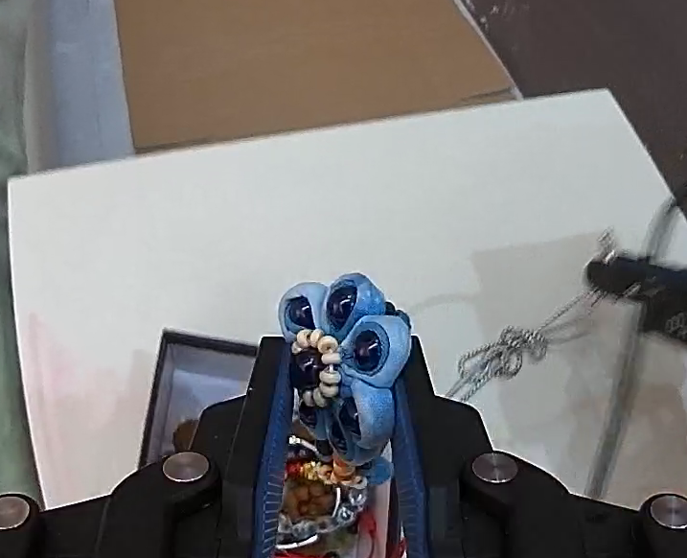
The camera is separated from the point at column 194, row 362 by 26 centimetres.
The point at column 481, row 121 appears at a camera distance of 39 centimetres.
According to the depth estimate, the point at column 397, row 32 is 103 centimetres from the camera.
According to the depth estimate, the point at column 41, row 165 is 55 centimetres from the camera.
